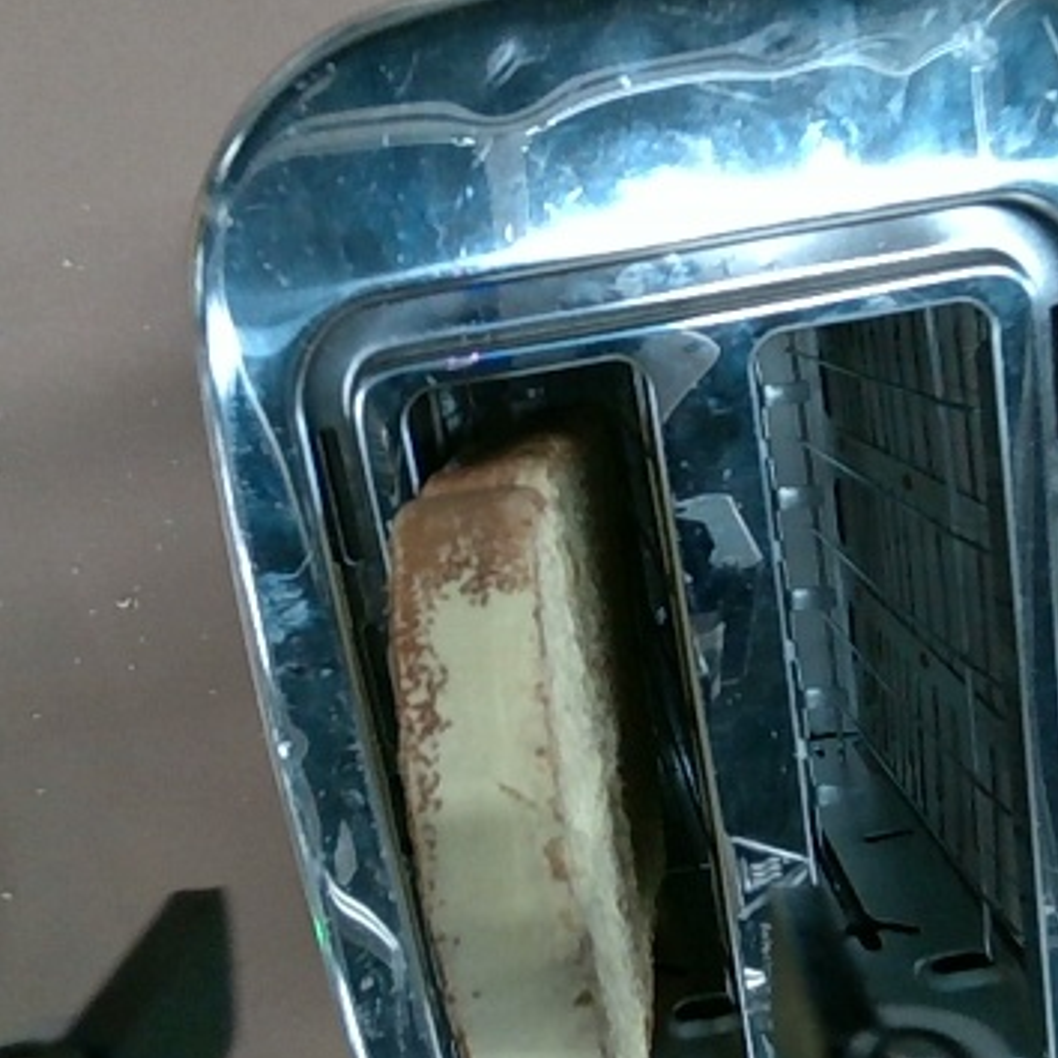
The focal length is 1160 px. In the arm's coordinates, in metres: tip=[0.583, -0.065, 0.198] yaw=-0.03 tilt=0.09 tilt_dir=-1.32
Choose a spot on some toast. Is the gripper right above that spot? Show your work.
Toast: pixel (527, 799)
Where the gripper would land: (498, 927)
Error right in the image ≈ 0.005 m
Error up in the image ≈ 0.028 m
Image right, in the arm's axes = (cos(yaw), sin(yaw)) = (cos(-0.03), sin(-0.03)) = (1.000, -0.030)
Image up, in the arm's axes = (-sin(yaw), cos(yaw)) = (0.030, 1.000)
Move = error right × image right + error up × image up = 0.005 × (1.000, -0.030) + 0.028 × (0.030, 1.000) = (0.006, 0.028) m
New position = tip + move = (0.583, -0.065) + (0.006, 0.028) = (0.589, -0.037) m
Distance to move = √(0.006² + 0.028²) = 0.029 m
Lined up (within 0.02 m)? 0.029 ≥ 0.02, so no
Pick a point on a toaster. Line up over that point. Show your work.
Toaster: pixel (688, 141)
Where the gripper would land: (498, 927)
Error right in the image ≈ 0.029 m
Error up in the image ≈ 0.108 m
Image right, in the arm's axes = (cos(yaw), sin(yaw)) = (cos(-0.03), sin(-0.03)) = (1.000, -0.030)
Image up, in the arm's axes = (-sin(yaw), cos(yaw)) = (0.030, 1.000)
Move = error right × image right + error up × image up = 0.029 × (1.000, -0.030) + 0.108 × (0.030, 1.000) = (0.032, 0.107) m
New position = tip + move = (0.583, -0.065) + (0.032, 0.107) = (0.615, 0.042) m
Distance to move = √(0.032² + 0.107²) = 0.112 m
Lined up before moving (within 0.02 m)? 0.112 ≥ 0.02, so no
